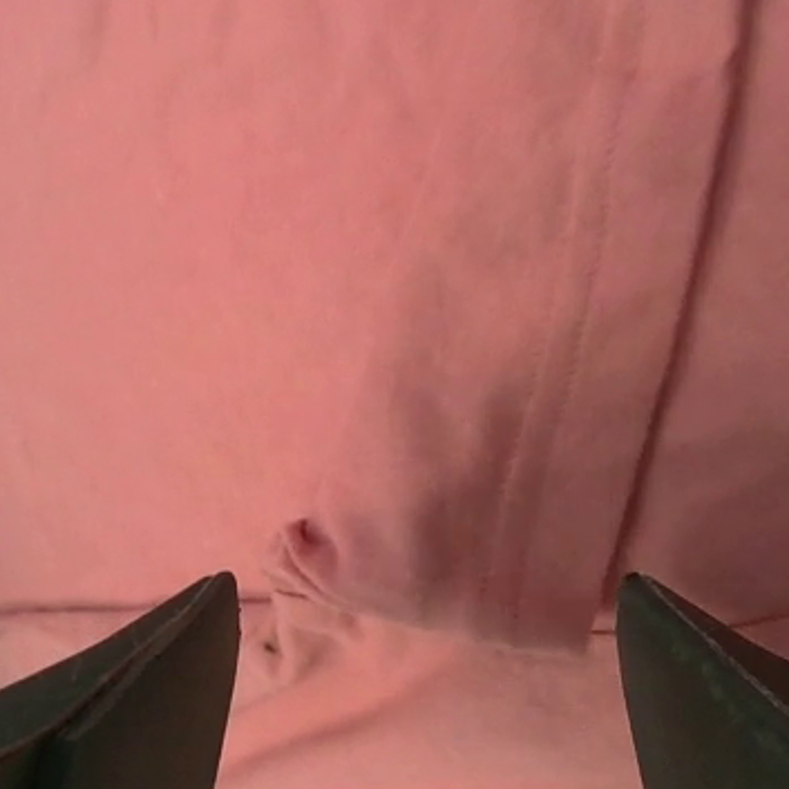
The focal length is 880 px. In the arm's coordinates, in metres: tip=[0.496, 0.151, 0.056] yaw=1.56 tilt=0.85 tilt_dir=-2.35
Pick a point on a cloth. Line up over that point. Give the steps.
Cloth: pixel (428, 287)
Spot straight below the gripper: (531, 541)
Gap right in the picture: about -0.031 m
Gap up in the picture: about 0.047 m
Picture right, in the arm's axes = (cos(yaw), sin(yaw)) = (cos(1.56), sin(1.56)) = (0.011, 1.000)
Picture up, in the arm's axes = (-sin(yaw), cos(yaw)) = (-1.000, 0.011)
Move = gap right * picture right + gap up * picture up = -0.031 * (0.011, 1.000) + 0.047 * (-1.000, 0.011) = (-0.047, -0.030) m
New position = tip + move = (0.496, 0.151) + (-0.047, -0.030) = (0.449, 0.121) m
Length of the move = sqrt((-0.047)^2 + (-0.030)^2) = 0.056 m
Lined up to begin with (within 0.02 m)? 0.056 >= 0.02, so no
